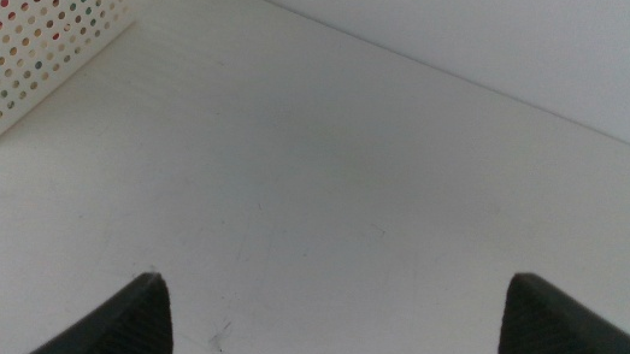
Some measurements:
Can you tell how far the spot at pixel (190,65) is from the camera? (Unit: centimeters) The spot at pixel (190,65) is at a depth of 60.2 cm.
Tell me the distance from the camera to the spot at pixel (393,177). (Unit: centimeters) The spot at pixel (393,177) lies at roughly 51.6 cm from the camera.
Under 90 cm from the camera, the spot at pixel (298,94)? Yes.
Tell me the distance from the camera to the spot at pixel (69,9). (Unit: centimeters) The estimated depth of the spot at pixel (69,9) from the camera is 55.2 cm.
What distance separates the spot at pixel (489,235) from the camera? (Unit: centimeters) The image puts the spot at pixel (489,235) at a depth of 48.1 cm.
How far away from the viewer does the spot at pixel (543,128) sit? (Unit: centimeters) The estimated depth of the spot at pixel (543,128) from the camera is 54.7 cm.
